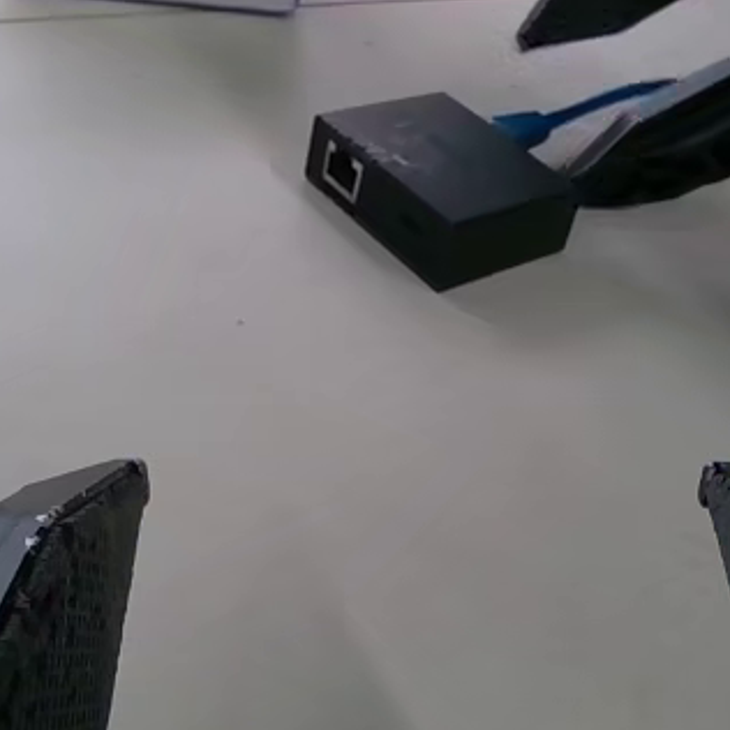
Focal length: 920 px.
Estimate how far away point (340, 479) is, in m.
0.161
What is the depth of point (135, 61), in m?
0.252
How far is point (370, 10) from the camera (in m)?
0.304
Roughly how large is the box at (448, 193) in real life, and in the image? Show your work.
Actual span ≈ 6.2 cm
Edge pixels: (340, 109), (533, 260)
Span in pixels = √((533 - 340)² + (260 - 109)²) = 245 px
